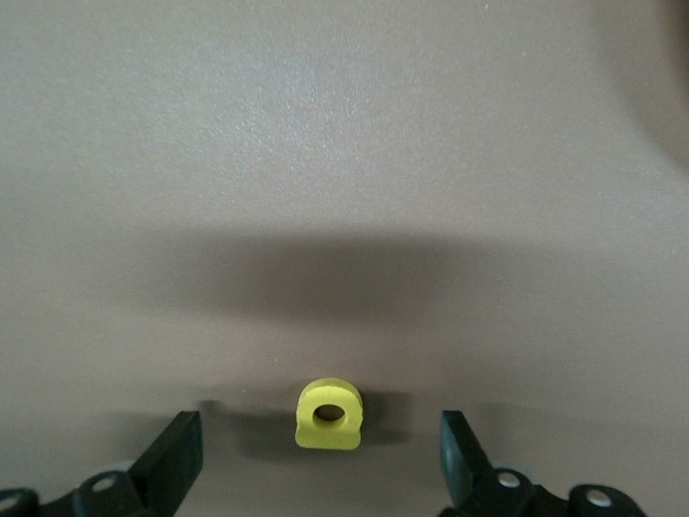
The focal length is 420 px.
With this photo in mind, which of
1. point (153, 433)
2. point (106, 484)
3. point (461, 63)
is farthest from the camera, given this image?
point (153, 433)

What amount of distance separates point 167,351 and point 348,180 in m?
0.090

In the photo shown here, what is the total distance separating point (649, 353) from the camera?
0.519 feet

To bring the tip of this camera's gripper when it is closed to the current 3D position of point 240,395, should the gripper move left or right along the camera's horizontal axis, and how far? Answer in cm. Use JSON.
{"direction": "left", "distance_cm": 3.0}

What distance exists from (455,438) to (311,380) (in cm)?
5.5

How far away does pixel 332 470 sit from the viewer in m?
0.162

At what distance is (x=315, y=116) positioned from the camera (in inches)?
5.41

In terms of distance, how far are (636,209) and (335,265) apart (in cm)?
11.0

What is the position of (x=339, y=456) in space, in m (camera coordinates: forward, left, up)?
(0.161, 0.003, -0.075)

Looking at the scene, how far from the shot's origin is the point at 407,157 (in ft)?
0.465

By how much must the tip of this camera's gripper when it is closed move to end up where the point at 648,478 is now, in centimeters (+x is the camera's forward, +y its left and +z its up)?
(0.3, -13.2, -2.5)

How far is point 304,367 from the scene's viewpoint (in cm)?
15.4

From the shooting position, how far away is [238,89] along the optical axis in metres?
0.135

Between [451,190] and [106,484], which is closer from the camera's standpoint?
[106,484]

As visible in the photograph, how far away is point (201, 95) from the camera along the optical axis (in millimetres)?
135

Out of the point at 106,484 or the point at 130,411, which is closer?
the point at 106,484

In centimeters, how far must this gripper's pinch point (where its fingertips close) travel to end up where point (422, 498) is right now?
5.1

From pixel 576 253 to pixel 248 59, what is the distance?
132mm

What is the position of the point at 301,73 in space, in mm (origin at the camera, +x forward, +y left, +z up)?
(134, 15, 61)

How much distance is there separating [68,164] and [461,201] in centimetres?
13.5

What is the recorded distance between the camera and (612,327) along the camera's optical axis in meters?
0.156

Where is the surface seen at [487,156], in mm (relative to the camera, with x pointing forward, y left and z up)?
(143, -48, 37)

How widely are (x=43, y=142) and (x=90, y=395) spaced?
9.1 centimetres

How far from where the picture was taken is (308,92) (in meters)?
0.135

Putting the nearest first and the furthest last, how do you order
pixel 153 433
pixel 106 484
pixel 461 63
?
pixel 106 484
pixel 461 63
pixel 153 433

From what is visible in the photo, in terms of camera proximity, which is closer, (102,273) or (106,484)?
(106,484)

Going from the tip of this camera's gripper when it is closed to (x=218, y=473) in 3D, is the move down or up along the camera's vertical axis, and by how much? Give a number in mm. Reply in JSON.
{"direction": "down", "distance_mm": 19}
